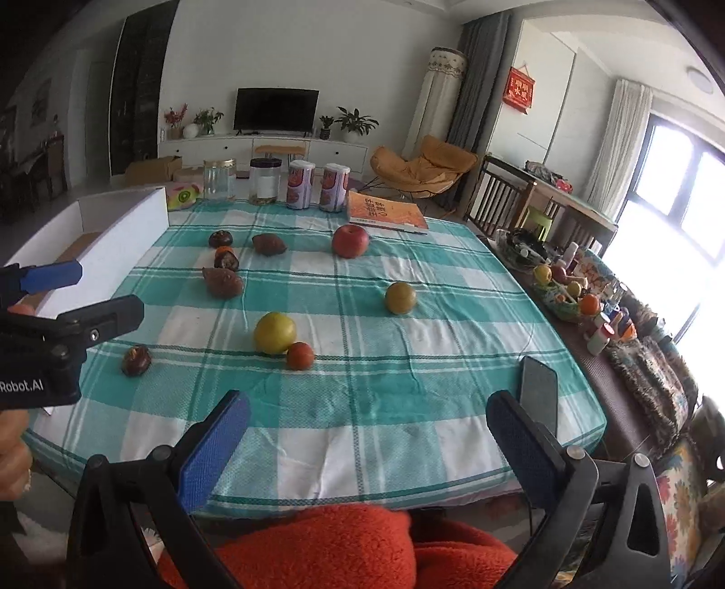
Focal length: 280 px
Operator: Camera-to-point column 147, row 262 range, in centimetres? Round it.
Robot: 40
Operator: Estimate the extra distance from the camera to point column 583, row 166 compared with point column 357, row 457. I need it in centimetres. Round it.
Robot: 192
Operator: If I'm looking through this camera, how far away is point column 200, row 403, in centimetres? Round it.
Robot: 25
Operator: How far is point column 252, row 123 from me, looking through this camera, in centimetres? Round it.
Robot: 226
